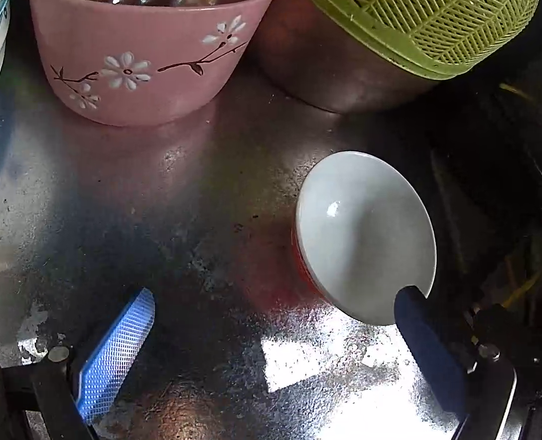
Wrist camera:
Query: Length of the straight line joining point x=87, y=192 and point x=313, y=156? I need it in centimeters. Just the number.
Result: 17.1
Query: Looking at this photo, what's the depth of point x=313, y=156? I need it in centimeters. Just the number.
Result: 24.5
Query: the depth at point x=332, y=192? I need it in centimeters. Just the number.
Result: 19.3
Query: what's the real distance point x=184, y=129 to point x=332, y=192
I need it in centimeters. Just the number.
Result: 11.2
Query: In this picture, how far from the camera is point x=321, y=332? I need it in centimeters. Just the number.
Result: 19.4
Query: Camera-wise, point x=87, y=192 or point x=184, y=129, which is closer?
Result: point x=87, y=192
